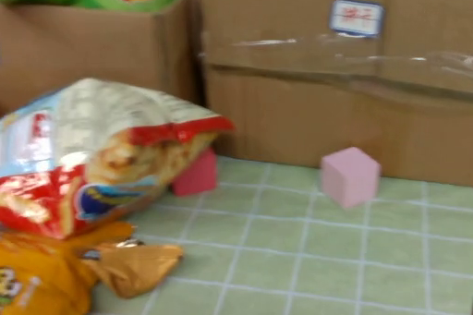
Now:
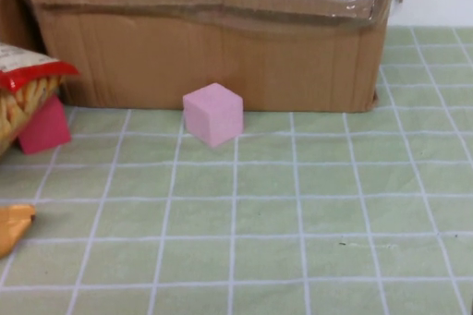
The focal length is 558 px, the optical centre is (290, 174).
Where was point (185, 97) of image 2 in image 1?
[324, 158]
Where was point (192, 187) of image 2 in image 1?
[322, 246]
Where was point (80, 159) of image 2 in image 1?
[223, 205]
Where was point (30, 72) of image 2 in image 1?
[198, 125]
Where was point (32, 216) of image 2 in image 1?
[180, 257]
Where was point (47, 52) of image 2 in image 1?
[209, 106]
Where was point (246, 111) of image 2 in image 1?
[380, 176]
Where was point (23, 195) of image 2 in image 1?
[171, 233]
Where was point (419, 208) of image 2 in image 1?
out of view
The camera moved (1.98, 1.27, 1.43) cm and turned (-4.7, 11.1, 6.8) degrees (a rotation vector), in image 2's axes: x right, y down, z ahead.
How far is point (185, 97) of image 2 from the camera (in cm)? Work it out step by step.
Same point in image 1: (324, 158)
Lens distortion: small
With the camera's turn undone = (324, 158) rotated by (4.7, -11.1, -6.8) degrees = (211, 114)
Parallax in x = 211 - 185 = 26 px
Pixels from centre = 211 - 290 = -79 px
Depth = (focal length · move right - pixels from centre · move ahead) / parallax = (558 · 1.98 - (-79) · 1.43) / 26 = (1104.84 - (-112.97)) / 26 = 1217.81 / 26 = 46.8 cm
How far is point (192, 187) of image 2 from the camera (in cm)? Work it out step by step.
Same point in image 1: (322, 246)
Lens distortion: small
With the camera's turn undone = (322, 246) rotated by (4.7, -11.1, -6.8) degrees = (219, 202)
Parallax in x = 219 - 192 = 27 px
Pixels from centre = 219 - 290 = -71 px
Depth = (focal length · move right - pixels from centre · move ahead) / parallax = (558 · 1.98 - (-71) · 1.43) / 27 = (1104.84 - (-101.53)) / 27 = 1206.37 / 27 = 44.7 cm
